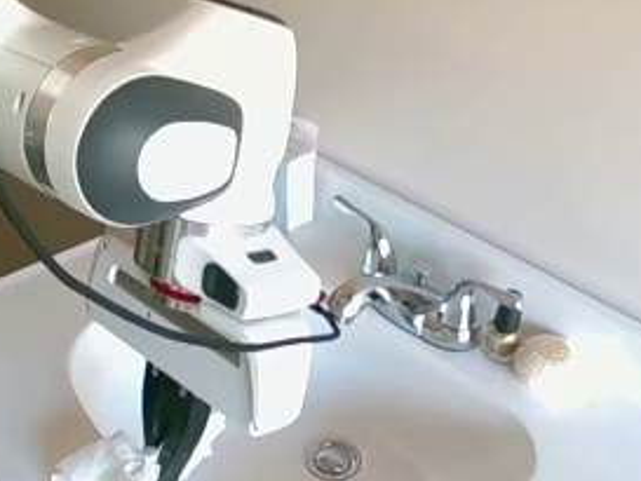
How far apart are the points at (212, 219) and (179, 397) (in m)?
0.145
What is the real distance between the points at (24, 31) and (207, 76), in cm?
11.0
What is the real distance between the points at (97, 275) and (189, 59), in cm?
23.1
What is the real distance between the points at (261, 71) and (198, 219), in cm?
9.9
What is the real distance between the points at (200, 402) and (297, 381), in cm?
9.1
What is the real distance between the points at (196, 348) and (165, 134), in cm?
17.8
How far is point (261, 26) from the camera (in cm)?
52.8
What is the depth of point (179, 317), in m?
0.618
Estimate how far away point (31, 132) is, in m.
0.487
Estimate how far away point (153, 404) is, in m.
0.660
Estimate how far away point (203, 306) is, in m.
0.577
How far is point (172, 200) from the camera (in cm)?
49.7
